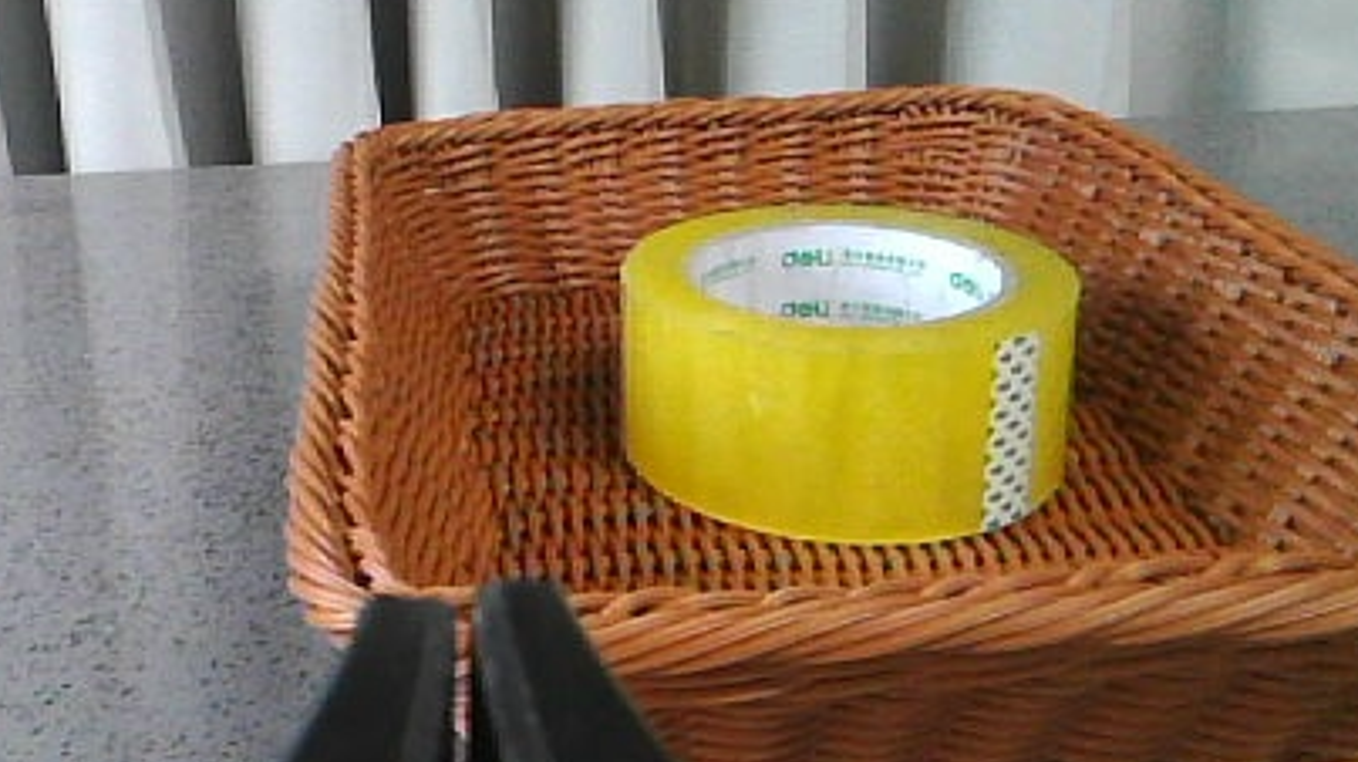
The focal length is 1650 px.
Operator: The tape at <847, 372> — how wide is it in reality?
Robot: approximately 4.2 inches
Operator: What's the distance from my viewpoint to the tape at <847, 372>?
Robot: approximately 14.7 inches
